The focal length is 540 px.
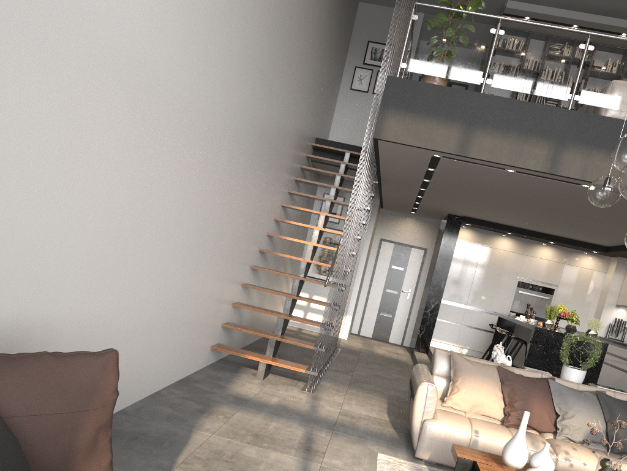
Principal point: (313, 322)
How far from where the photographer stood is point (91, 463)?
1872 millimetres

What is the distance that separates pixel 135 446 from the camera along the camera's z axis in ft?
10.9

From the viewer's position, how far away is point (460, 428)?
13.7 ft

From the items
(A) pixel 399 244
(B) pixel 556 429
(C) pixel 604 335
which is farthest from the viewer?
(A) pixel 399 244

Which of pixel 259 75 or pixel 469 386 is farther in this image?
pixel 259 75

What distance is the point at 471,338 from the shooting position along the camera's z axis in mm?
9949

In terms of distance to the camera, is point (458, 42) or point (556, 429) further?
point (458, 42)

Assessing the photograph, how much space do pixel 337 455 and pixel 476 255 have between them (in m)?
6.85

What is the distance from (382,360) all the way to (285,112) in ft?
13.5

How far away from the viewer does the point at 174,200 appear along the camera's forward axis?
155 inches

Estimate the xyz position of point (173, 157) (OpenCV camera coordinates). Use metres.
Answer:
(-0.98, -1.16, 3.74)

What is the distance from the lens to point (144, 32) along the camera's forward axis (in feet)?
9.85

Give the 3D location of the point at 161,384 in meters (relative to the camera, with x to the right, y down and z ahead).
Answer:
(-1.29, 0.52, 4.57)

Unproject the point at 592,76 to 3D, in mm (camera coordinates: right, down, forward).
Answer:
(2620, -2313, 5035)

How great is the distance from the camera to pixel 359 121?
9750mm

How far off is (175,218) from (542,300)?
7.71 meters

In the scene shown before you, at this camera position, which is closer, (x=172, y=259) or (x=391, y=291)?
(x=172, y=259)

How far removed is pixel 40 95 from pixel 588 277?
9.47 meters

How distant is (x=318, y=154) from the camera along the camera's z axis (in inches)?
341

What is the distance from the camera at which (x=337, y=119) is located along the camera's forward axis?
9.80m

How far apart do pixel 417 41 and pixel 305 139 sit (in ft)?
9.50

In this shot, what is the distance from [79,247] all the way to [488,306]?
8.29m

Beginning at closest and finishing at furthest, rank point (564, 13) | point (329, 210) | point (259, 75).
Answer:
point (259, 75)
point (329, 210)
point (564, 13)
